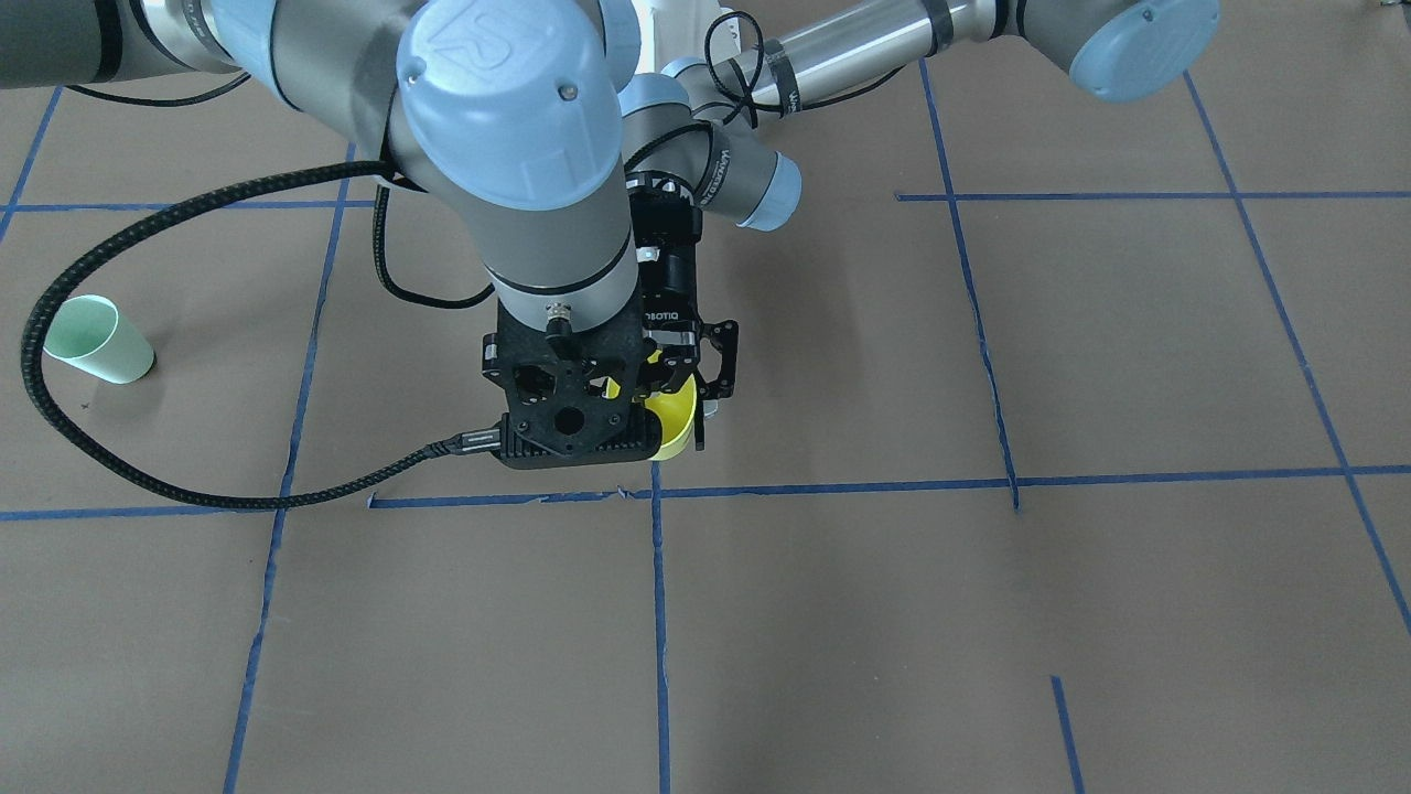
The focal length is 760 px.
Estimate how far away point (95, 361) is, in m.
0.80
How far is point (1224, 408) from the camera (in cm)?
91.3
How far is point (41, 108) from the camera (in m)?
1.01
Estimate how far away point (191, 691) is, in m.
0.73
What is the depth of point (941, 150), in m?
1.06
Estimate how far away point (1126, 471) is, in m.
0.87
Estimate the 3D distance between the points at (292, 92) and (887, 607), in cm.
68.9
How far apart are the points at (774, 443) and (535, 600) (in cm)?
31.0
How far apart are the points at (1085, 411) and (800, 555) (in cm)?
38.4
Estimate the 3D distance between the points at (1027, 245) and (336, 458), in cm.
88.4
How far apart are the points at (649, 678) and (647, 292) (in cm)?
39.1
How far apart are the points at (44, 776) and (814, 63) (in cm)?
99.8
